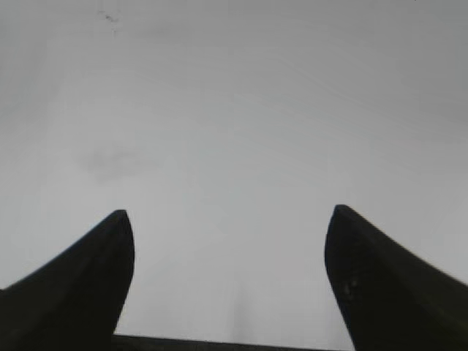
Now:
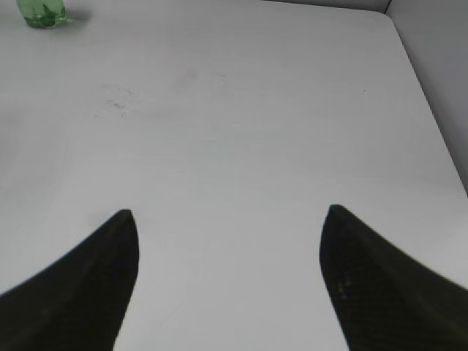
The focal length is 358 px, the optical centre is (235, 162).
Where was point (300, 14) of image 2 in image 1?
out of view
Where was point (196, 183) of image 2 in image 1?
[204, 116]
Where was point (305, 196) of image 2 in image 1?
[327, 135]
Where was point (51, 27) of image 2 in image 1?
out of view
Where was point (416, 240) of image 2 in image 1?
[446, 190]
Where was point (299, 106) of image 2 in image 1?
[330, 18]
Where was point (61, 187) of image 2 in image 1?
[52, 114]
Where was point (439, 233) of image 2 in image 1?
out of view
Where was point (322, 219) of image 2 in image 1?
[344, 162]
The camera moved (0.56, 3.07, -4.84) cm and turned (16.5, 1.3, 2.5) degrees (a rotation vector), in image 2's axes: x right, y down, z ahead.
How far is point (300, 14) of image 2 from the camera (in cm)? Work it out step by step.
Same point in image 1: out of view, so can't triangulate
Estimated depth ~ 60.6 cm
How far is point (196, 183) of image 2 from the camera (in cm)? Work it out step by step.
Same point in image 1: (204, 116)
Lens distortion: small
Corrected for the turn = (204, 116) rotated by (-16.5, -1.3, -2.5) degrees = (196, 221)
Shift in y = 221 - 183 = 38 px
Pixels from centre = 221 - 162 = 59 px
Depth = (focal length * move down - pixels from centre * move ahead) / shift = (358 * 3.07 - 59 * (-4.84)) / 38 = (1099.06 - (-285.56)) / 38 = 1384.62 / 38 = 36.4 cm
